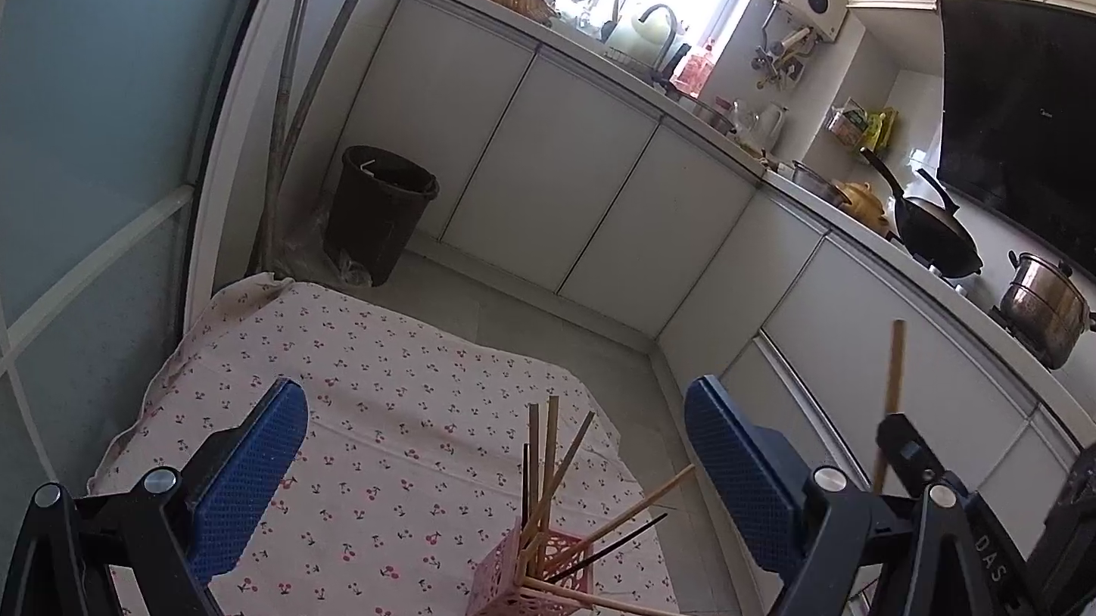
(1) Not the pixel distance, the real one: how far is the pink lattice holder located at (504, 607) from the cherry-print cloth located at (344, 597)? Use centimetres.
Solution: 13.5
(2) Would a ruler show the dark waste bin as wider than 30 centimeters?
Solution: nope
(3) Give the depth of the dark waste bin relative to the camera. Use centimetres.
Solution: 103.8
